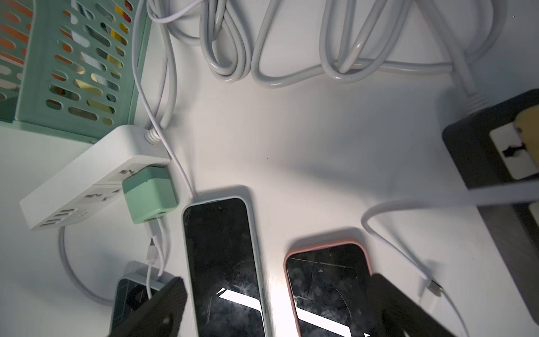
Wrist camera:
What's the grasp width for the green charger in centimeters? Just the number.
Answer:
4.7
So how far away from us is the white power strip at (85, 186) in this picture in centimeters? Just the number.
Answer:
18.1
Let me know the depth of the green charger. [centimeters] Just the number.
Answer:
18.5
